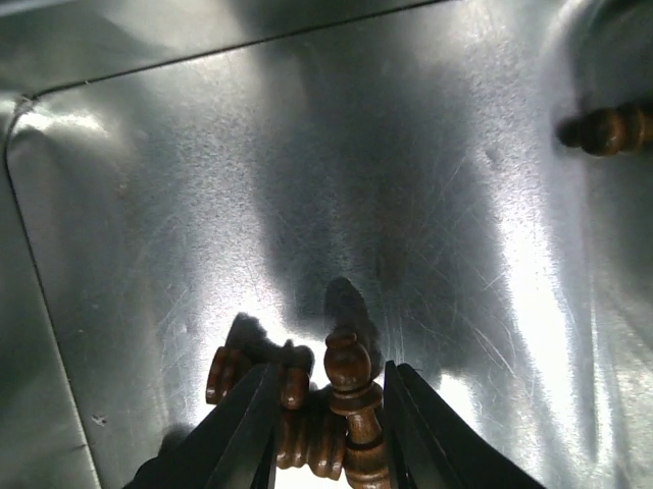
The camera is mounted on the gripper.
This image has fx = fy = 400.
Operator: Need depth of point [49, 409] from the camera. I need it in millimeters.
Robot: About 134 mm
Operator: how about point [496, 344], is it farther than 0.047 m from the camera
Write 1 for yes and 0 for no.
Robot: 1
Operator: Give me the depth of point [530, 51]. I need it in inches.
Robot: About 3.9 in
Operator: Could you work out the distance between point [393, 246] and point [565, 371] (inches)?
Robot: About 2.4 in
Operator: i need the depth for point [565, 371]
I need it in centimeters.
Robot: About 11.2 cm
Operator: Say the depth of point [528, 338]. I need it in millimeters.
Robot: About 111 mm
